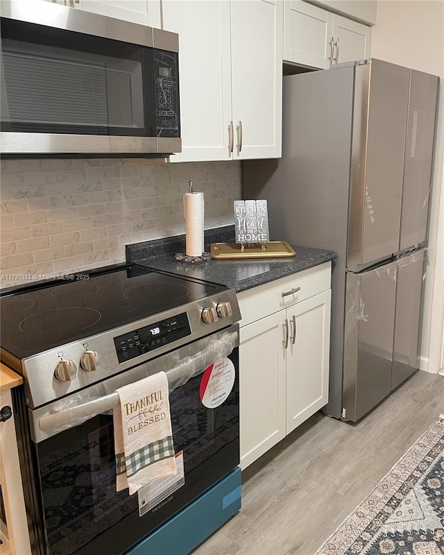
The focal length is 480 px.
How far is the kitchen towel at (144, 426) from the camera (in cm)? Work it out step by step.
Edge pixels: (137, 380), (148, 485)
True size ≈ 30.1 cm
Size in the image = √((148 − 137)² + (485 − 380)²) = 106 px
Depth = focal length × true size / size in the image = 480 × 30.1 / 106 = 136.3 cm
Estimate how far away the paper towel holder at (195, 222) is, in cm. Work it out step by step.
Edge pixels: (192, 182), (180, 262)
True size ≈ 36.3 cm
Size in the image = √((192 − 180)² + (262 − 182)²) = 81 px
Depth = focal length × true size / size in the image = 480 × 36.3 / 81 = 215.1 cm
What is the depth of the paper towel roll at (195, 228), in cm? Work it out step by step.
Edge pixels: (193, 192), (195, 257)
True size ≈ 28.5 cm
Size in the image = √((195 − 193)² + (257 − 192)²) = 65 px
Depth = focal length × true size / size in the image = 480 × 28.5 / 65 = 210.5 cm
